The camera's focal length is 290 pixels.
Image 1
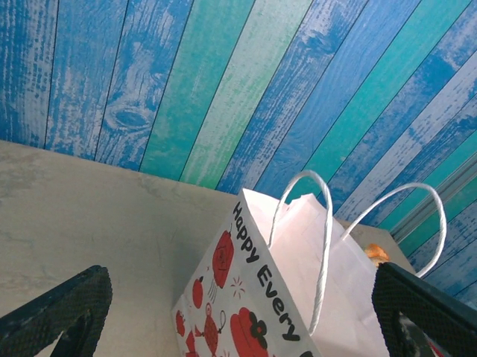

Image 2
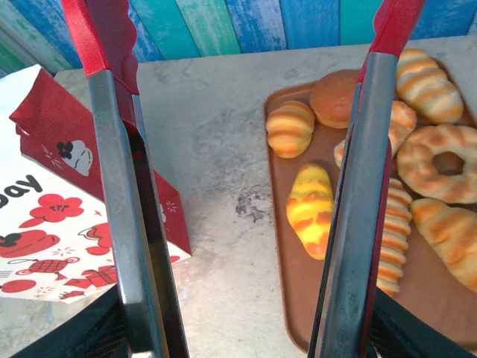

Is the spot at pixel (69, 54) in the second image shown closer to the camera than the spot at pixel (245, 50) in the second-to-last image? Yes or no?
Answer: No
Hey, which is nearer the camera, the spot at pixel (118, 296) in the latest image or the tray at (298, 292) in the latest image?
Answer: The spot at pixel (118, 296) in the latest image
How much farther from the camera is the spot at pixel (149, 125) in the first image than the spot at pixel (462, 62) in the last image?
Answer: 181mm
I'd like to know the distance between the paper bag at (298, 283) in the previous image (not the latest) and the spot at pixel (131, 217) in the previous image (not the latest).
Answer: Roughly 335mm
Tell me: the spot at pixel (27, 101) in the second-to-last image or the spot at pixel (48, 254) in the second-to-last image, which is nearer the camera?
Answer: The spot at pixel (48, 254) in the second-to-last image
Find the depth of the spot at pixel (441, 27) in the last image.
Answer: Roughly 456mm
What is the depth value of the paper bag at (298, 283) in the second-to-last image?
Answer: Roughly 365mm
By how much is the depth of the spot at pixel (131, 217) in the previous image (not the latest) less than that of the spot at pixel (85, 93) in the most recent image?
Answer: 131mm
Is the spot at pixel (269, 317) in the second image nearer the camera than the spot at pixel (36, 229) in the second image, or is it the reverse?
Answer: The spot at pixel (36, 229) in the second image
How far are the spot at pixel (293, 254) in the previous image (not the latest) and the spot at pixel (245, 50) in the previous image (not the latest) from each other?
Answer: Roughly 383mm
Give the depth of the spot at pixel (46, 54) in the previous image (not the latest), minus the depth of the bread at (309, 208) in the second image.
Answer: 140mm
